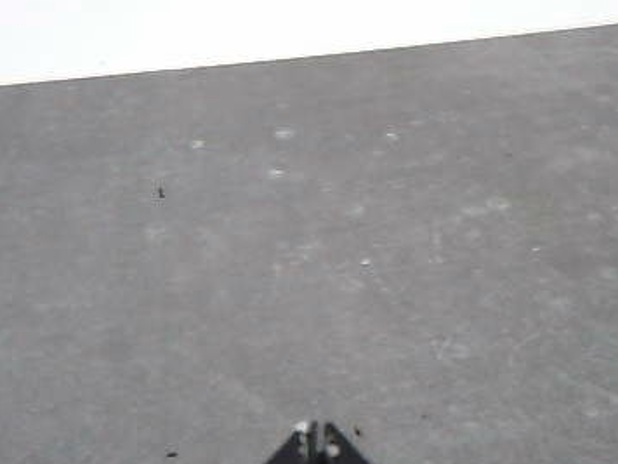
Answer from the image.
The real-world distance between the spot at (37, 263) and the spot at (52, 26) is approximately 14.0 in.
The real-world distance between the spot at (4, 106) and the spot at (349, 46) is approximately 12.6 in.
The real-world distance between the spot at (127, 73) and the spot at (585, 310) is approximately 20.5 in.
In camera coordinates, the spot at (37, 263) has a depth of 17.4 in.
From the viewpoint of this photo, the spot at (4, 106) is 27.0 in away.
The distance between the lens and the spot at (52, 26) is 28.5 in.
The depth of the spot at (127, 73) is 29.7 in.
